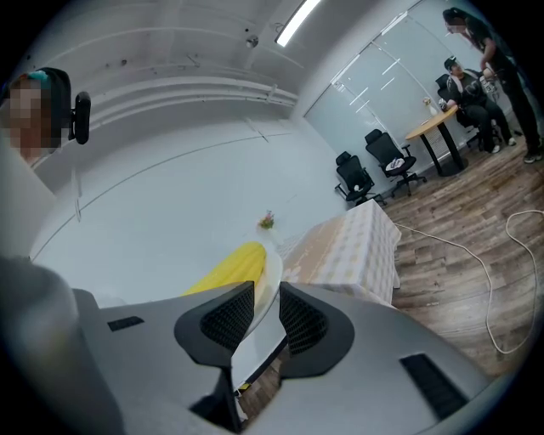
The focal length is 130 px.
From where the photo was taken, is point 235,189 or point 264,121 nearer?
point 235,189

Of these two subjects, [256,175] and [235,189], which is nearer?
[235,189]

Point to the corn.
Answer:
(225, 268)

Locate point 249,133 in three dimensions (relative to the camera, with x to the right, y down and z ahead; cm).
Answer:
(-32.6, -128.4, 176.8)

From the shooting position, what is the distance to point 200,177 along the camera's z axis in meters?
1.174

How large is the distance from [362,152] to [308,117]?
52.37 inches

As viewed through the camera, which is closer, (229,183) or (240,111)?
(229,183)

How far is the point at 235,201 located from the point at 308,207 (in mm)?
982

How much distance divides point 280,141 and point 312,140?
997 mm

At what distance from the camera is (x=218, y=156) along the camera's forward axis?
1.360 metres

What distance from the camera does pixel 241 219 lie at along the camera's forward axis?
47.92 inches

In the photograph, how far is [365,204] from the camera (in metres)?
0.673

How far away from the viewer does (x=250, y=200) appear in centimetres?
134.1

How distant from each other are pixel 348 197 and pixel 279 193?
140.6 centimetres

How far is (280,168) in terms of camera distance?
5.713 feet

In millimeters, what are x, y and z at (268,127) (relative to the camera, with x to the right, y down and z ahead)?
(-44, -1621, 2062)

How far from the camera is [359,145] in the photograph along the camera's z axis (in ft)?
6.492

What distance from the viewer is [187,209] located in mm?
1020
